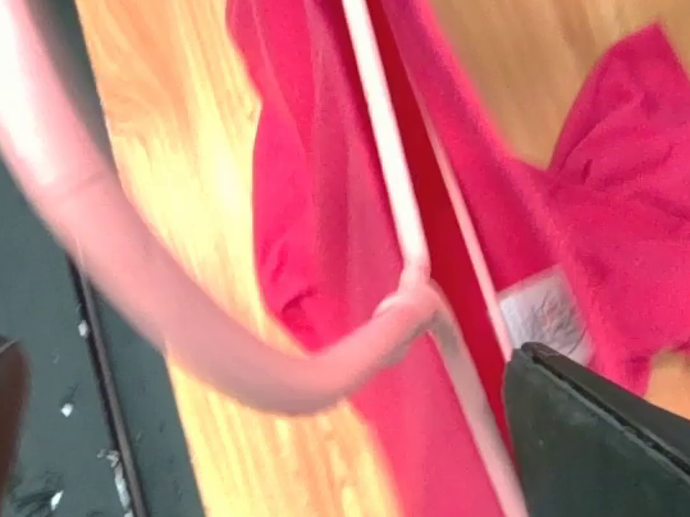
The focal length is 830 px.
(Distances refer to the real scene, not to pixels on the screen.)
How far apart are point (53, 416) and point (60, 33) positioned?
8.74 inches

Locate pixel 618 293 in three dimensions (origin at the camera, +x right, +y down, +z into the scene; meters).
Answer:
(0.126, 0.016, 0.397)

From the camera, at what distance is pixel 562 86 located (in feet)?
1.50

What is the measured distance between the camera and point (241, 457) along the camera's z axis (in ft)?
1.42

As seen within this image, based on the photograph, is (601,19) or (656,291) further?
(601,19)

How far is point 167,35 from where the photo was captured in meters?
0.47

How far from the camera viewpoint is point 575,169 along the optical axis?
1.403 ft

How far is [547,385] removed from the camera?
0.13 meters

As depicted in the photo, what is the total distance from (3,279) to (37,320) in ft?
0.10

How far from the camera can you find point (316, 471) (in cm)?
43.1

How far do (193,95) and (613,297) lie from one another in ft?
0.81

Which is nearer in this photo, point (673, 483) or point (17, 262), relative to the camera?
point (673, 483)

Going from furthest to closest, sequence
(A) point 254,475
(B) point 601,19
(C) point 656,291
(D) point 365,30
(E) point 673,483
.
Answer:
(B) point 601,19 > (A) point 254,475 > (C) point 656,291 > (D) point 365,30 > (E) point 673,483

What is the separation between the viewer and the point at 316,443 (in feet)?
1.42

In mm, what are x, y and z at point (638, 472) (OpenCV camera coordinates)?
(33, 24, 96)

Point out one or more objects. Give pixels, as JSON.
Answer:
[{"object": "t-shirt", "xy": [330, 187]}]

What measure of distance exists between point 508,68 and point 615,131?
6.9 cm

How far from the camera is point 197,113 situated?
0.46 metres
